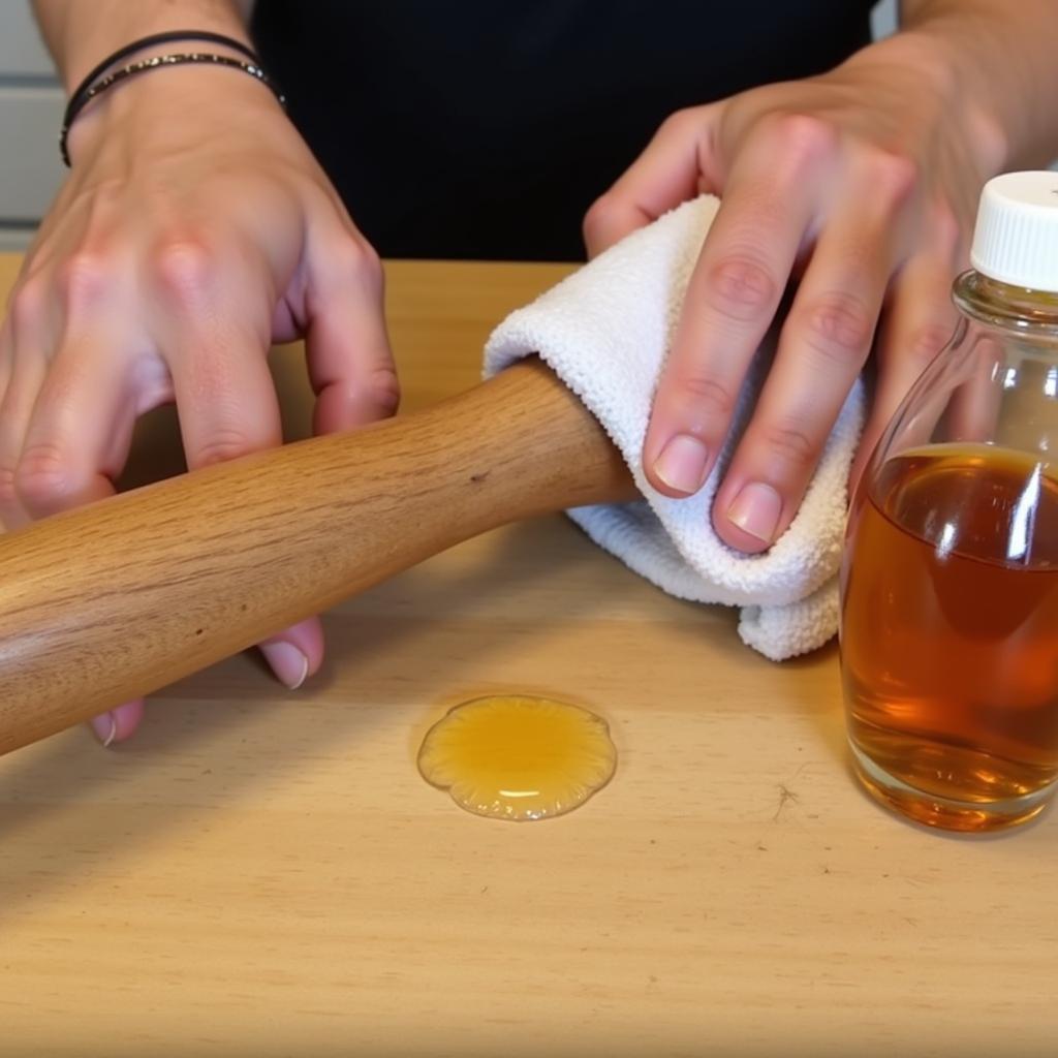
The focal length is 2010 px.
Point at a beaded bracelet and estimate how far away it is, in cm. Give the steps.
Location: (155, 63)
Opposite edges: (70, 97), (250, 49)
Size in pixels = sqrt((250 - 70)**2 + (97 - 49)**2) = 186 px
Actual size ~ 5.4 cm
Depth = focal length * actual size / size in pixels = 2010 * 5.4 / 186 = 58.4 cm
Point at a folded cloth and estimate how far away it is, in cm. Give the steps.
Location: (621, 390)
Opposite edges: (583, 269), (808, 650)
Size in pixels = sqrt((808 - 583)**2 + (650 - 269)**2) = 442 px
Actual size ~ 11.1 cm
Depth = focal length * actual size / size in pixels = 2010 * 11.1 / 442 = 50.5 cm
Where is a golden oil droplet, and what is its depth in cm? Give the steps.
Location: (519, 756)
Opposite edges: (419, 756), (616, 756)
Size in pixels = 616 - 419 = 197 px
Actual size ~ 4.6 cm
Depth = focal length * actual size / size in pixels = 2010 * 4.6 / 197 = 46.9 cm
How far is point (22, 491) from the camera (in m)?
0.49
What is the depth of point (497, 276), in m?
0.72
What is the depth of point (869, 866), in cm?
44.6
